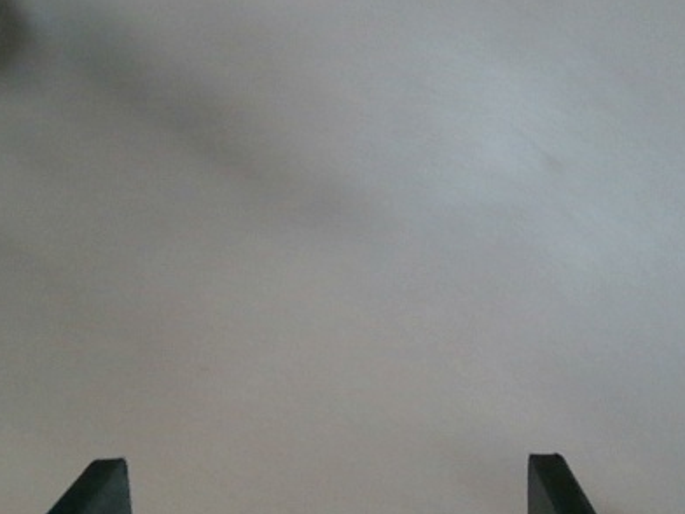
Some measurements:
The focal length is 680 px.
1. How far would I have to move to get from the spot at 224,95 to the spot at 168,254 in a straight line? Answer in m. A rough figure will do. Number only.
0.10
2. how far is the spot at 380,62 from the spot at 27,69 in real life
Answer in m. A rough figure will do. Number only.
0.20
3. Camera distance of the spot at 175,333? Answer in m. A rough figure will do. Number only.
0.43
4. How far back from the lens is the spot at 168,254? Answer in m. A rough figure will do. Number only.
0.42
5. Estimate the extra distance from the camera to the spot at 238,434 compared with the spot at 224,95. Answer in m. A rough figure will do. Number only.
0.07
